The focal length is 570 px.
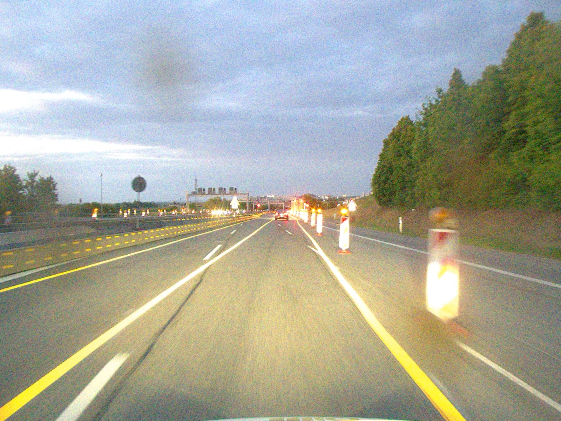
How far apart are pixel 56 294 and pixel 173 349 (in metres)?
4.59

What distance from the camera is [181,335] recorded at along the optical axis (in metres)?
6.86

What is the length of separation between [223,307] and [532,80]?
25.5m

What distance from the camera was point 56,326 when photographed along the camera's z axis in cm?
738

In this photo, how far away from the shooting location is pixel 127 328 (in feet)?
23.8

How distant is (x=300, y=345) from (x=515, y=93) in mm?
33027

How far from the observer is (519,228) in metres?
29.1

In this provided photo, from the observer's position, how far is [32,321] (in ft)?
25.0

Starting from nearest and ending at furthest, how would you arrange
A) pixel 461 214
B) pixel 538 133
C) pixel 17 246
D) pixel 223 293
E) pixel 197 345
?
pixel 197 345, pixel 223 293, pixel 17 246, pixel 538 133, pixel 461 214

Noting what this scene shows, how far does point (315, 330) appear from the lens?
7.19m

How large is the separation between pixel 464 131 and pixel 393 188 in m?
15.8

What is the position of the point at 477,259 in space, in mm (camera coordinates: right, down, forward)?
(6115, 1453, 17538)

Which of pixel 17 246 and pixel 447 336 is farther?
pixel 17 246

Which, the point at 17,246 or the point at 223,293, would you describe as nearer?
the point at 223,293

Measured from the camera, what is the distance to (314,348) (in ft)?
20.6

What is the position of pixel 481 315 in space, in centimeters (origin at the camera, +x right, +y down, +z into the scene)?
(291, 145, 817)

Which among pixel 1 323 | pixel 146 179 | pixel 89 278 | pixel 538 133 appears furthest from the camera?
pixel 538 133

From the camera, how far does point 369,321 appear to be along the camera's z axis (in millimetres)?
7687

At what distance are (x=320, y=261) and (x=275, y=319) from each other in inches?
349

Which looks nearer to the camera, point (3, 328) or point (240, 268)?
point (3, 328)

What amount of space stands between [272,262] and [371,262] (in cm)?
287

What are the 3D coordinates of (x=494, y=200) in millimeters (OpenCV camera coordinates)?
(13234, -612, 34867)

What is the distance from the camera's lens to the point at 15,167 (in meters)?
78.8
